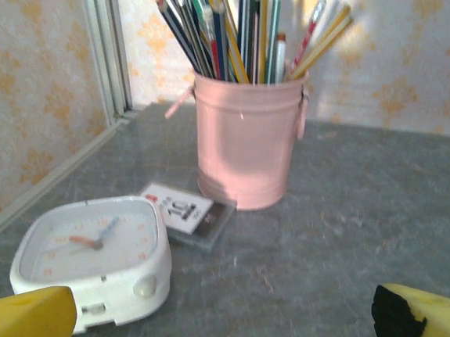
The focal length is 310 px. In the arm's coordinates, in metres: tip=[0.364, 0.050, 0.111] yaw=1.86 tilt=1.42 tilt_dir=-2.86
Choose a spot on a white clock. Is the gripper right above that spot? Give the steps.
White clock: at (86, 258)
Going straight down, the gripper lands: below the image
Gap right in the image: about -0.081 m
Gap up in the image: about 0.073 m
Image right, in the arm's axes = (cos(yaw), sin(yaw)) = (cos(1.86), sin(1.86)) = (-0.285, 0.958)
Image up, in the arm's axes = (-sin(yaw), cos(yaw)) = (-0.958, -0.285)
Move = gap right * image right + gap up * image up = -0.081 * (-0.285, 0.958) + 0.073 * (-0.958, -0.285) = (-0.047, -0.098) m
Goal = tip + move = (0.364, 0.050) + (-0.047, -0.098) = (0.317, -0.048) m
Distance to move = sqrt((-0.047)^2 + (-0.098)^2) = 0.109 m
Lined up (within 0.02 m)? 0.109 >= 0.02, so no
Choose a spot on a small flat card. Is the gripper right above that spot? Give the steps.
Small flat card: at (188, 217)
Going straight down, the gripper lands: below the image
Gap right in the image: about -0.023 m
Gap up in the image: about 0.143 m
Image right, in the arm's axes = (cos(yaw), sin(yaw)) = (cos(1.86), sin(1.86)) = (-0.285, 0.958)
Image up, in the arm's axes = (-sin(yaw), cos(yaw)) = (-0.958, -0.285)
Move = gap right * image right + gap up * image up = -0.023 * (-0.285, 0.958) + 0.143 * (-0.958, -0.285) = (-0.130, -0.063) m
Goal = tip + move = (0.364, 0.050) + (-0.130, -0.063) = (0.234, -0.013) m
Distance to move = sqrt((-0.130)^2 + (-0.063)^2) = 0.144 m
Lined up (within 0.02 m)? 0.144 >= 0.02, so no
